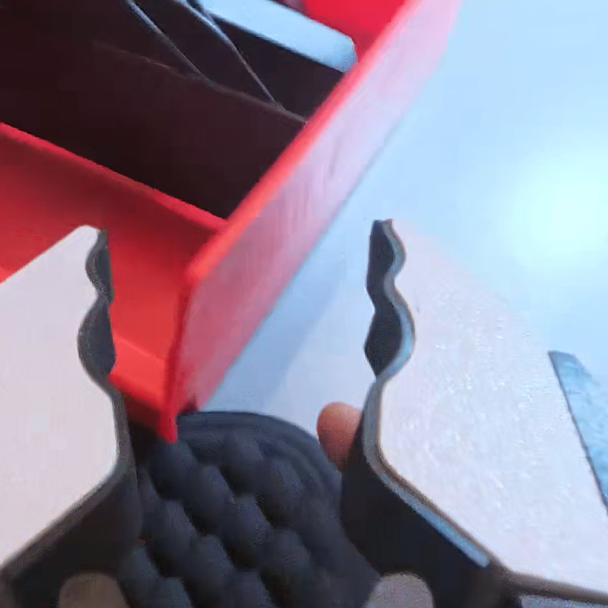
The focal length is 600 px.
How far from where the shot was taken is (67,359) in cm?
8.6

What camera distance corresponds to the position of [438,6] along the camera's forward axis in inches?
9.64

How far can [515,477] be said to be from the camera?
0.076m

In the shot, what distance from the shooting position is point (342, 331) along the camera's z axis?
0.824 ft

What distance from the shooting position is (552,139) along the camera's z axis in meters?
0.324

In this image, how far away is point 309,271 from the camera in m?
0.267

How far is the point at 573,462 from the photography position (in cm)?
7.8

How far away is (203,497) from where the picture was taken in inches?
7.56

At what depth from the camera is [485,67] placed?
14.00 inches

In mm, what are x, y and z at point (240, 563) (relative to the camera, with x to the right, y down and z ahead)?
(-21, 78, 184)
